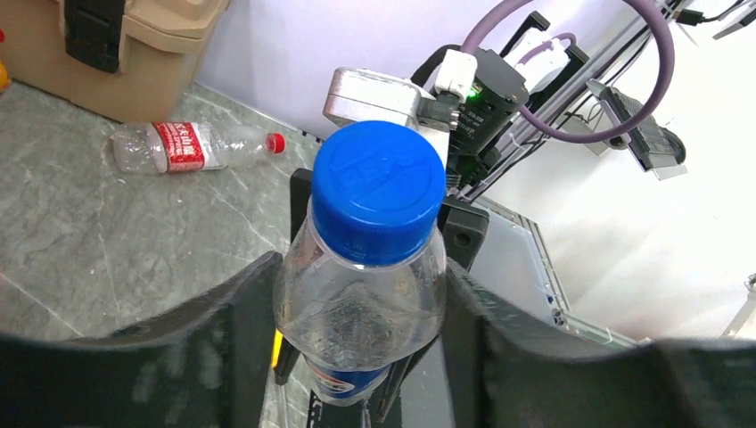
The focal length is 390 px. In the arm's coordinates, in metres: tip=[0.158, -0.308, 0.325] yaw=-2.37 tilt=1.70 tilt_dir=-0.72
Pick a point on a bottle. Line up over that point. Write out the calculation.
Bottle: pixel (159, 147)
Spot straight below the gripper: below the picture
Gap right in the picture ~ -0.161 m
Gap up in the picture ~ 0.302 m
Picture right, in the arm's axes = (cos(yaw), sin(yaw)) = (cos(-2.37), sin(-2.37)) = (-0.717, -0.697)
Picture up, in the arm's axes = (-sin(yaw), cos(yaw)) = (0.697, -0.717)
Move = gap right * picture right + gap up * picture up = -0.161 * (-0.717, -0.697) + 0.302 * (0.697, -0.717) = (0.326, -0.104) m
Target = tip + move = (0.158, -0.308) + (0.326, -0.104) = (0.484, -0.412) m
Distance to move = sqrt(0.326**2 + (-0.104)**2) = 0.342 m
Lined up already (within 0.02 m)? 0.342 >= 0.02, so no
